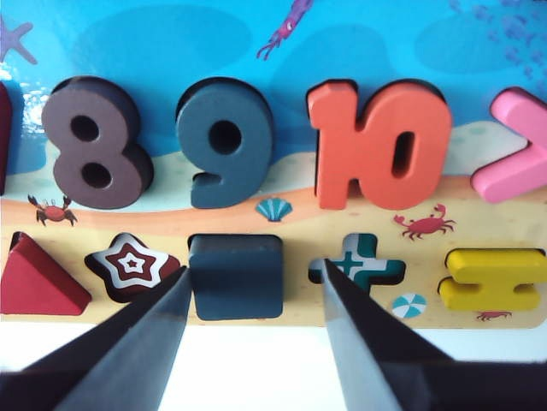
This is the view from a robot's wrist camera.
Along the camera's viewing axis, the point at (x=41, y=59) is 11 cm out.
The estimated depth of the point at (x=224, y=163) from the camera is 12 cm.
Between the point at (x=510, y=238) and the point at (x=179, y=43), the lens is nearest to the point at (x=179, y=43).
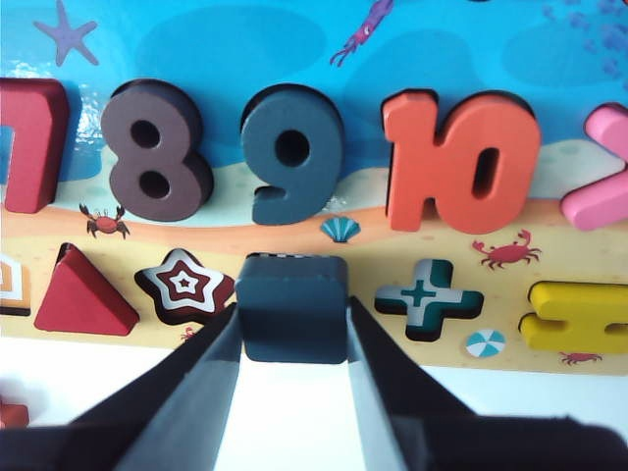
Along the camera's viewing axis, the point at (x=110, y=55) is 12 cm out.
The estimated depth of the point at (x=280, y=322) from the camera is 12 cm.
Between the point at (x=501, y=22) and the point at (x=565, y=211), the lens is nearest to the point at (x=501, y=22).
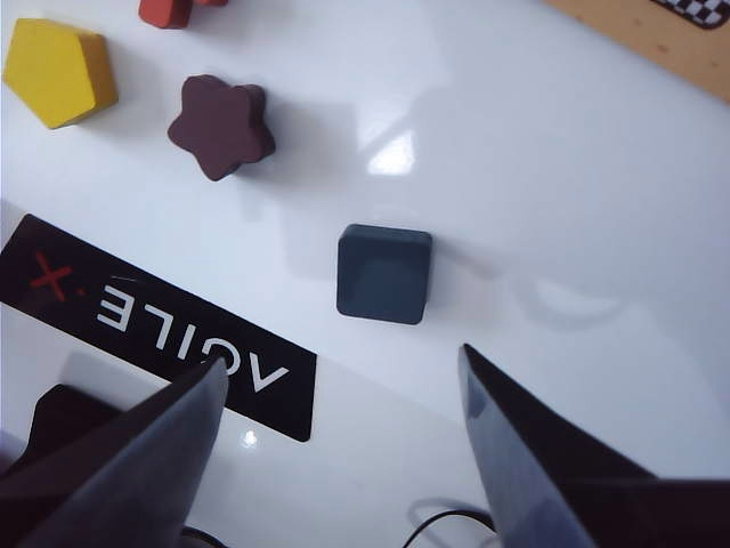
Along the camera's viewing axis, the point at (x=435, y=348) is 20 cm out.
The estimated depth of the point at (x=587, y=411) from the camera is 21 cm.
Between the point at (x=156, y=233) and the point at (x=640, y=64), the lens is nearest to the point at (x=640, y=64).
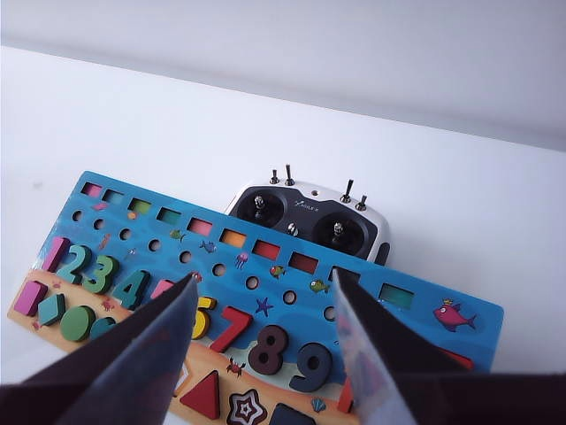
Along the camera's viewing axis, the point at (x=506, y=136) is 53 cm out.
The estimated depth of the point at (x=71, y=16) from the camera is 70 cm.
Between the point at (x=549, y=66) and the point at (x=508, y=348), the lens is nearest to the point at (x=508, y=348).
